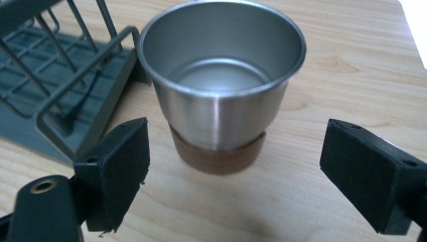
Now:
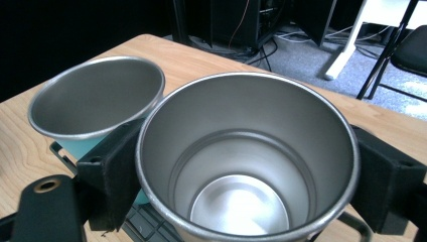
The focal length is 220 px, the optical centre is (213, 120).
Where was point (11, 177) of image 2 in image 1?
out of view
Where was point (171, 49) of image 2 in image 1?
out of view
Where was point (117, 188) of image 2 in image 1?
on the gripper
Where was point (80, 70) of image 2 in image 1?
out of view
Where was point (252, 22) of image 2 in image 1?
out of view
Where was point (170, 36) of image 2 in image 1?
out of view
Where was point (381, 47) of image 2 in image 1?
out of view
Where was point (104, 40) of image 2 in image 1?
out of view
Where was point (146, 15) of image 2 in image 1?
out of view
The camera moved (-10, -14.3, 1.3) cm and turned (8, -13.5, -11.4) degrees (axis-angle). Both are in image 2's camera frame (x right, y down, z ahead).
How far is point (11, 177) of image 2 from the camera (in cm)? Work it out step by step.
Same point in image 1: out of view, so can't triangulate
Depth by eye ≈ 29.6 cm
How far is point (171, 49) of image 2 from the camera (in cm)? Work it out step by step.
Same point in image 1: out of view, so can't triangulate
Depth by eye ≈ 52.5 cm
